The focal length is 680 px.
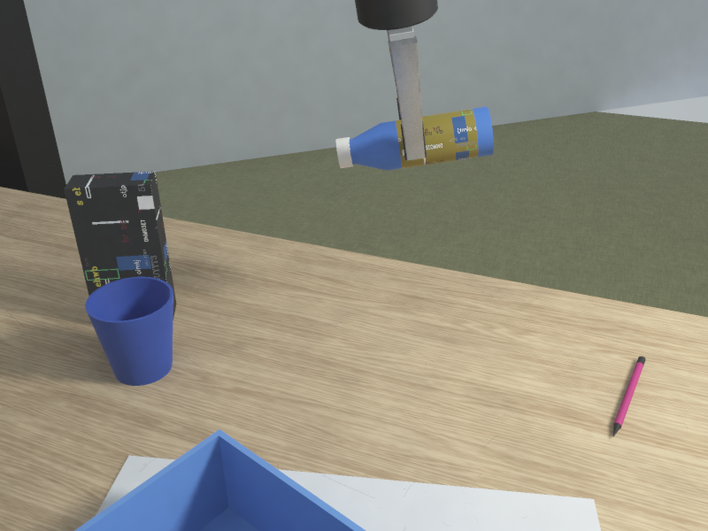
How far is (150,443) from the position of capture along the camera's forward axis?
2.148ft

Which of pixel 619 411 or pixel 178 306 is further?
pixel 178 306

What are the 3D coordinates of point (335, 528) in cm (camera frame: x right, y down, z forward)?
(-1.3, 18.5, 47.7)

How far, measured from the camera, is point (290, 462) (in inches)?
24.93

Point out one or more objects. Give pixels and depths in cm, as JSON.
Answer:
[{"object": "cup", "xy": [139, 338], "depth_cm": 69.0}, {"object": "bottle", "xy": [439, 141], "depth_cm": 66.1}, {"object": "box", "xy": [119, 227], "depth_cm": 76.5}, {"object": "pen", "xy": [628, 395], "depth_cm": 70.1}]

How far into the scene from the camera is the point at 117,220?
760 millimetres

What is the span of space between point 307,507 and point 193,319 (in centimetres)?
39.7

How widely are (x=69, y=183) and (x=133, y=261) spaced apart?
0.110 metres

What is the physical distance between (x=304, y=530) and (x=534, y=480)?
0.226 m

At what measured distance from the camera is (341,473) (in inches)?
24.44

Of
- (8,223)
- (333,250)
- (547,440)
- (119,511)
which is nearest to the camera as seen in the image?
(119,511)

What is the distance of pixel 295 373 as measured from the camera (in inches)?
29.36

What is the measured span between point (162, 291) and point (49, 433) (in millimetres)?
180

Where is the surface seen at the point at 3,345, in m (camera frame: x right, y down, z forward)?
(-0.410, 0.093, 0.793)

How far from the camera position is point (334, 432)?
66.7 cm

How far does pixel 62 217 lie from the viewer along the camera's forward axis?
1091mm

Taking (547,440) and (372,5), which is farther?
(547,440)

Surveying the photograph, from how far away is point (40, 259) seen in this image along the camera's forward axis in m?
0.970
